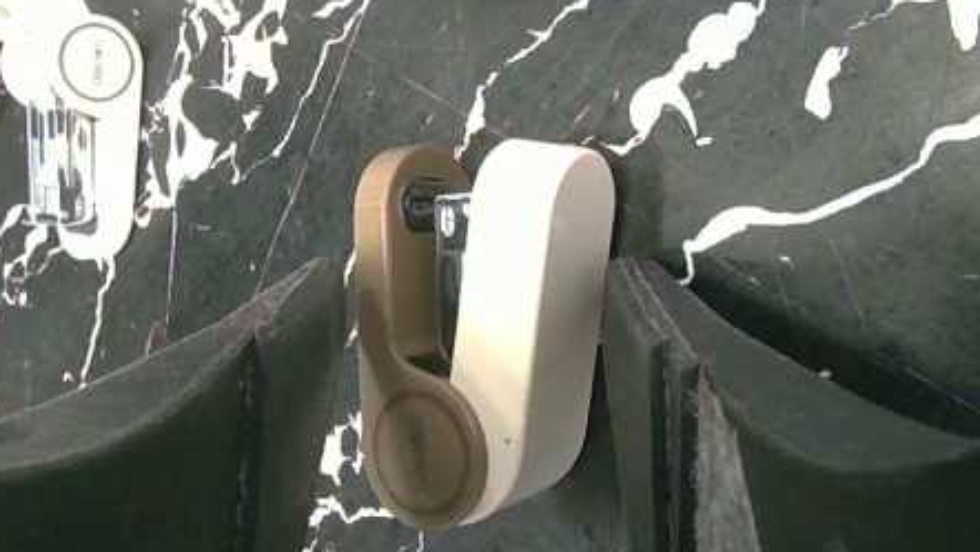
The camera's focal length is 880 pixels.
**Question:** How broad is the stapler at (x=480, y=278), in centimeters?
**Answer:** Roughly 4.1 centimeters

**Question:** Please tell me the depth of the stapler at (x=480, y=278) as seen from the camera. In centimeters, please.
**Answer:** Roughly 14.2 centimeters

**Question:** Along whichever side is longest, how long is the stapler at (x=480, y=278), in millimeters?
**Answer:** Roughly 59 millimeters

